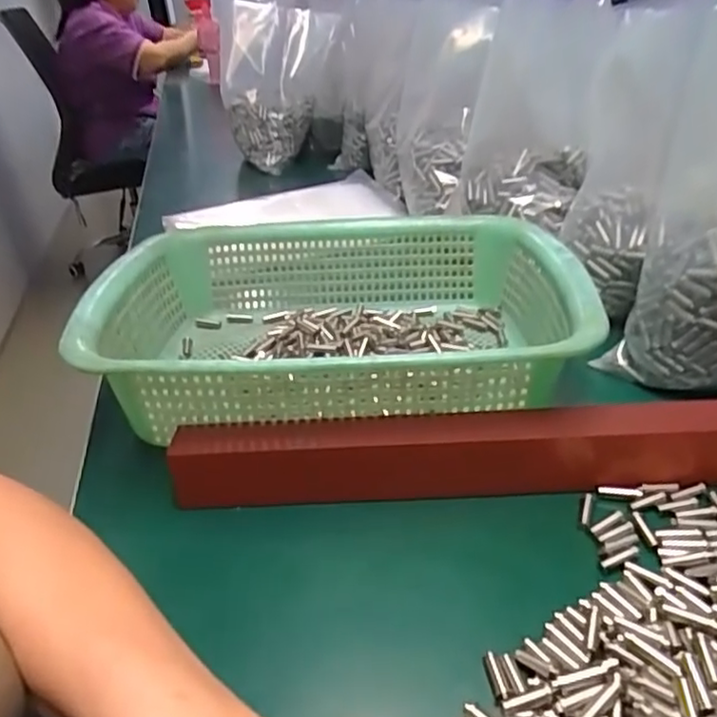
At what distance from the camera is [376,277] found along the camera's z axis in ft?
1.700

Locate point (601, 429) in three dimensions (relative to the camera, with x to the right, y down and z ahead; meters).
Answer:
(0.123, 0.036, 0.327)

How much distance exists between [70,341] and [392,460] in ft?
0.577

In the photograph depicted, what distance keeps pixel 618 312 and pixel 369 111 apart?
0.453m

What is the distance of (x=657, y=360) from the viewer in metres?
0.404

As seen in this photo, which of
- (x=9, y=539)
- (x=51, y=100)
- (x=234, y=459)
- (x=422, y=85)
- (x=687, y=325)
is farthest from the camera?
(x=51, y=100)

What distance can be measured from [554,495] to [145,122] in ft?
6.455

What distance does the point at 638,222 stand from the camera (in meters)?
0.454

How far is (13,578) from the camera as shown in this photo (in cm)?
23.7

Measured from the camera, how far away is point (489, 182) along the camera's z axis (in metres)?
0.543

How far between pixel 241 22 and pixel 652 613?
0.829 metres

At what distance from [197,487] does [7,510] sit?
0.296 feet

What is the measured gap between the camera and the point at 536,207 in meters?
0.533

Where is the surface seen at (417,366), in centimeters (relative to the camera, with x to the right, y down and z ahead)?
(2.9, 0.4, 31.7)

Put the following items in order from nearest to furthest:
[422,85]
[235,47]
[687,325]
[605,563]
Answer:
[605,563] → [687,325] → [422,85] → [235,47]

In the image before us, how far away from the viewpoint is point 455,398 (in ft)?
1.123

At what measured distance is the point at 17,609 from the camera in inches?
8.75

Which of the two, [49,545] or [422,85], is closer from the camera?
[49,545]

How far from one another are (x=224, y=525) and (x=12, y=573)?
12.0 cm

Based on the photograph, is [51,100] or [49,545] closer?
[49,545]

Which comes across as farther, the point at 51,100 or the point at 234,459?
the point at 51,100

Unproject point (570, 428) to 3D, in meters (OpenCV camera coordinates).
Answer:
(0.107, 0.035, 0.329)

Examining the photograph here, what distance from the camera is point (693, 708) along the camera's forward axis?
226 mm
